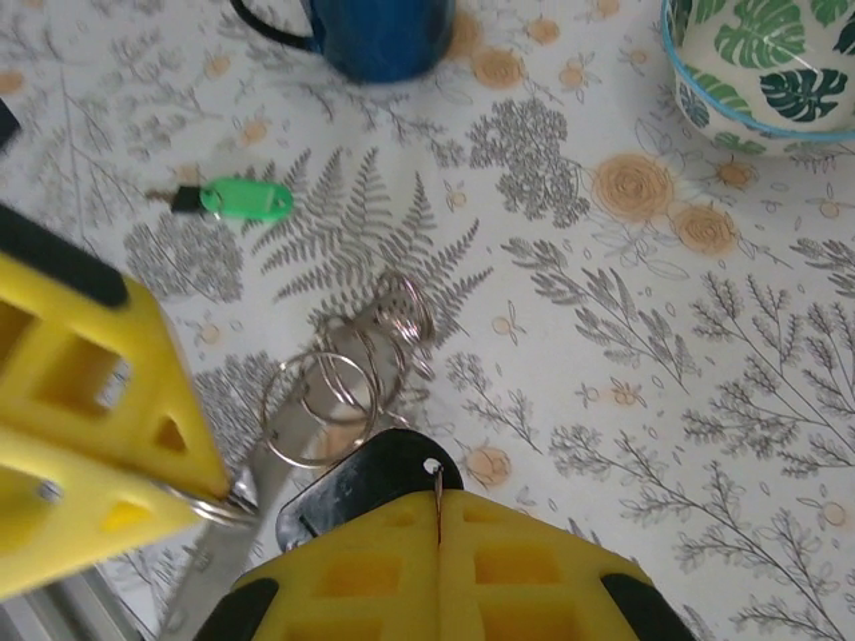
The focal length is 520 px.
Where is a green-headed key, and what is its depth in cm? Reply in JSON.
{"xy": [241, 200], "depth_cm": 27.6}
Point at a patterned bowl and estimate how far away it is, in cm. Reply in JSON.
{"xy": [768, 67], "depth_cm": 28.0}
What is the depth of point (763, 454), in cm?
22.6
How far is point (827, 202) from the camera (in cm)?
26.4
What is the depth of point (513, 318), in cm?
25.2
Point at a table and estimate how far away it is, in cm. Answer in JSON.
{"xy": [748, 401], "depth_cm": 23.3}
